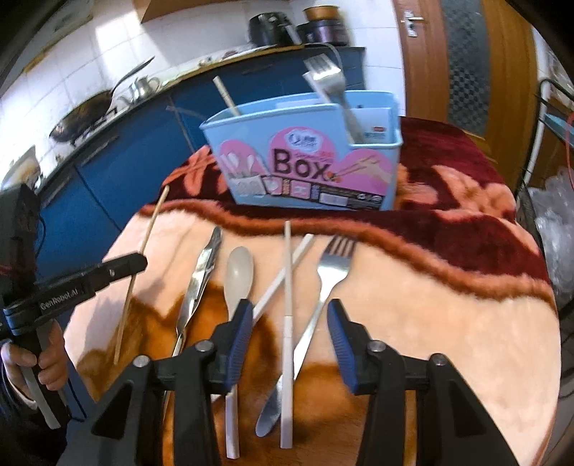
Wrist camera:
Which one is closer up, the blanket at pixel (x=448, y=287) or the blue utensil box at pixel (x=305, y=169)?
blanket

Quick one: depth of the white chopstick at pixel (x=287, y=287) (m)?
0.162

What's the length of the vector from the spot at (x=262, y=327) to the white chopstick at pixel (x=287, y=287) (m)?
0.035

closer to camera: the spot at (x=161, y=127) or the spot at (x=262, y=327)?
spot at (x=262, y=327)

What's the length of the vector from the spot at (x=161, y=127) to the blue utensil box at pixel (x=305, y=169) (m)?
0.653

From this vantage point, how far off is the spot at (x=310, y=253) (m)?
0.182

